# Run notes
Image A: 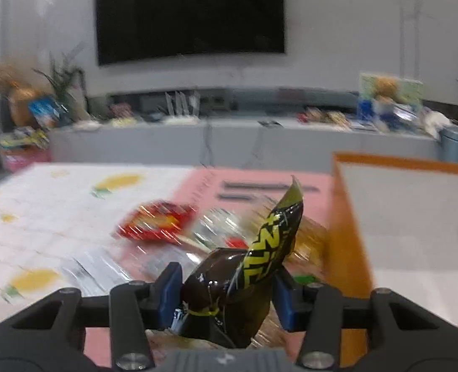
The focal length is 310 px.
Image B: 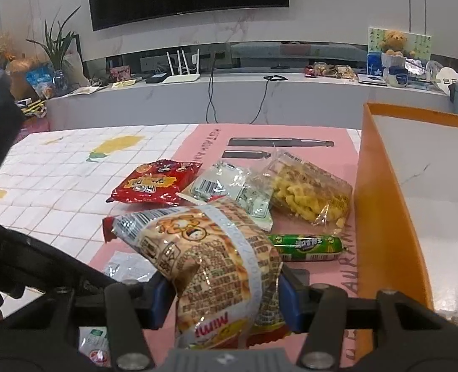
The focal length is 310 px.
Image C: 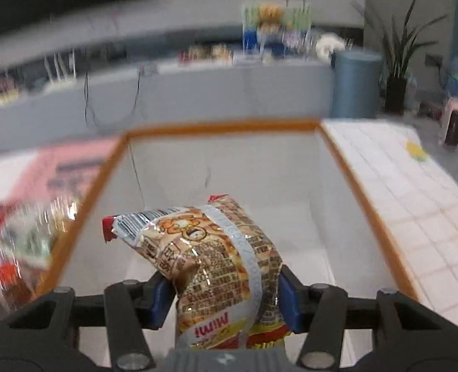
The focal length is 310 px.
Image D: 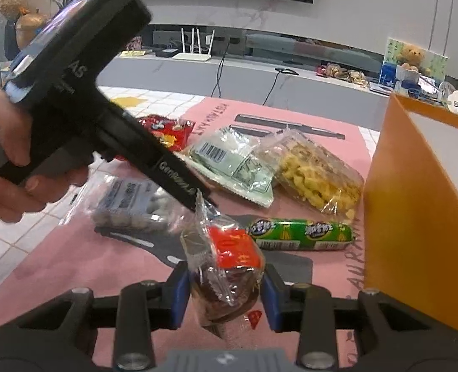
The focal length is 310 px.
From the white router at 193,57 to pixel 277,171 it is 4.7 feet.
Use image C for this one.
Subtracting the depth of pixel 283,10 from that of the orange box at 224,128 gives -3.8 feet.
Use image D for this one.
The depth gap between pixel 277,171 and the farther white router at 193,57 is 4.1 feet.
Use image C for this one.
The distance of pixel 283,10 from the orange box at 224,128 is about 4.9 feet.
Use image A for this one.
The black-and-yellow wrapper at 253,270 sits 0.4 feet from the camera.
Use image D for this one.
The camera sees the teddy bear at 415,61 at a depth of 4.5 feet.
